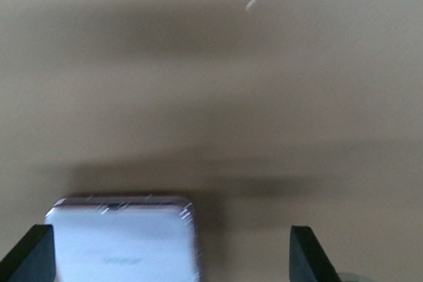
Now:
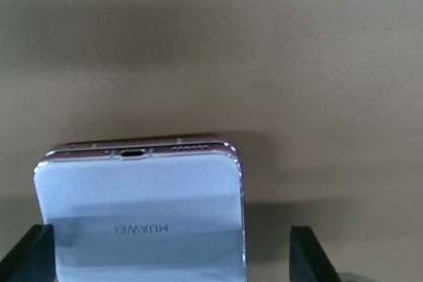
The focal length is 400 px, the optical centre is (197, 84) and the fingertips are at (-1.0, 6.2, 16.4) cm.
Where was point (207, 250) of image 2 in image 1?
[169, 279]
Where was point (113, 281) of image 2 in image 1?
out of view
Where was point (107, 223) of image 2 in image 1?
[97, 255]
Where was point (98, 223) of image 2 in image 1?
[90, 254]
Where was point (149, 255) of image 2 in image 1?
[128, 280]
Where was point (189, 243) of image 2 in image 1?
[156, 273]
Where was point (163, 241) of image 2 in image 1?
[137, 270]
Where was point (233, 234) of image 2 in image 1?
[186, 268]
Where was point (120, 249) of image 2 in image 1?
[107, 274]
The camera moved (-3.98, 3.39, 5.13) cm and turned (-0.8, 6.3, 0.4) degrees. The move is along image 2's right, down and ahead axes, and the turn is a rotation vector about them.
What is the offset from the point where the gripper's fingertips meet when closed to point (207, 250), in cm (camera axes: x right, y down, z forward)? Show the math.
Match in image 1: (169, 279)
Lens distortion: small
Corrected for the turn = (169, 279) rotated by (0.8, -6.3, -0.4) degrees = (126, 275)
Shift in x = 126 - 207 = -81 px
Pixels from centre = 126 - 197 = -71 px
Depth = (focal length × move right - pixels from centre × move ahead) / shift = (400 × (-3.98) - (-71) × 5.13) / (-81) = (-1592 - (-364.23)) / (-81) = -1227.77 / (-81) = 15.2 cm
Right of the camera = (x - centre x) × depth / focal length = (207 - 197) × 15.2 / 400 = 0.4 cm
Down from the camera = (y - centre y) × depth / focal length = (250 - 84) × 15.2 / 400 = 6.3 cm
From the fingertips = (right, down, depth) - fingertips = (0.4, 6.3, 15.2) - (-1.0, 6.2, 16.4) = (1.4, 0.1, -1.2) cm
Is that point where the fingertips would close? yes
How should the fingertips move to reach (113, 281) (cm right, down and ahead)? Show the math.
Match in image 1: out of view, so can't triangulate
Depth by eye ≈ 15.6 cm
Right of the camera = (x - centre x) × depth / focal length = (113 - 197) × 15.6 / 400 = -3.3 cm
Down from the camera = (y - centre y) × depth / focal length = (281 - 84) × 15.6 / 400 = 7.7 cm
From the fingertips = (right, down, depth) - fingertips = (-3.3, 7.7, 15.6) - (-1.0, 6.2, 16.4) = (-2.3, 1.5, -0.8) cm
Is that point where the fingertips would close? maybe
